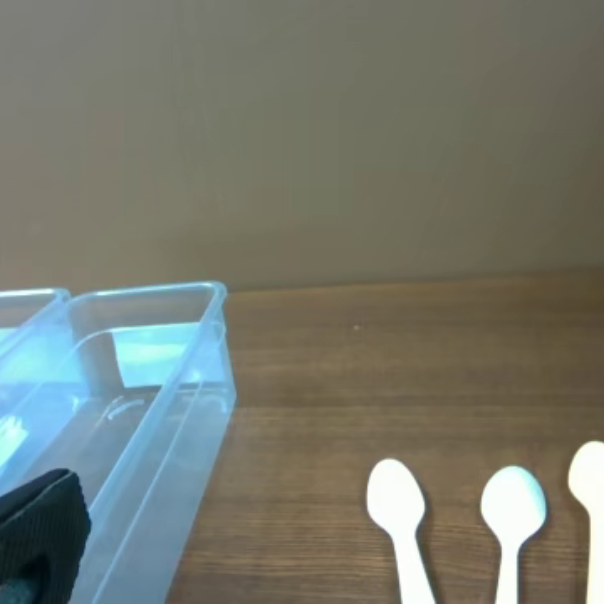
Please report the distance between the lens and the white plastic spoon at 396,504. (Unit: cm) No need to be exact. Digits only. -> 32
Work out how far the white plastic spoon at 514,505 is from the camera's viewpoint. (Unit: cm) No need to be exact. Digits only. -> 31
